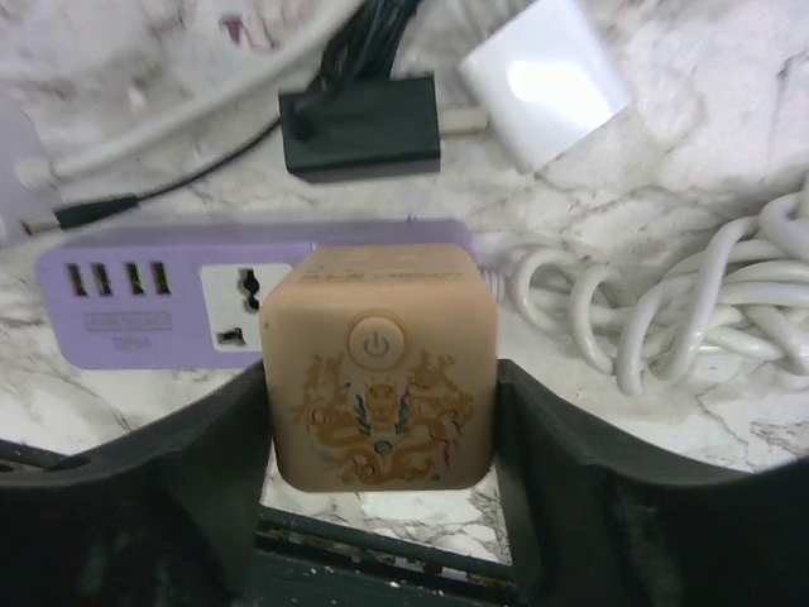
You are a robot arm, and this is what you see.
The purple power strip is the goal: which vertical direction on screen gets the white adapter at (546, 79) there?
[a] up [b] down
b
The purple power strip stays put; if you carried the white adapter at (546, 79) there, would you move it right or left across the image?
[a] right [b] left
b
When the cube plug is moved to the purple power strip, does it go right or left in the photo?
[a] left [b] right
a
